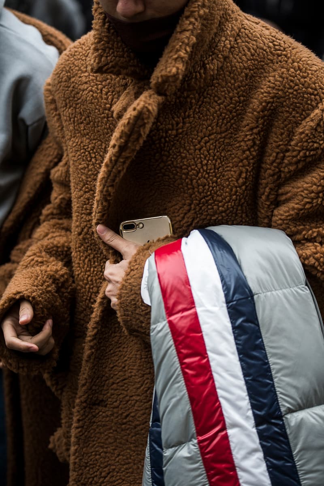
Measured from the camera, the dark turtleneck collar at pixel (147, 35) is 1.025m away.
